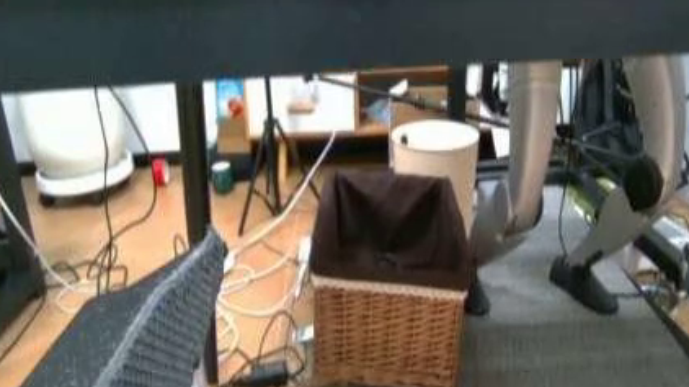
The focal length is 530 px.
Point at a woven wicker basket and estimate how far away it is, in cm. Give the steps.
Position in the image: (387, 335)
Endpoints: (315, 328), (460, 343)
Size in pixels = sqrt((460 - 315)^2 + (343 - 328)^2) = 146 px
Actual size: about 29.2 cm
Distance = focal length * actual size / size in pixels = 530 * 29.2 / 146 = 106.0 cm
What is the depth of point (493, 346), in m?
1.22
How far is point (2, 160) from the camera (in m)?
1.55
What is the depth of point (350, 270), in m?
1.01
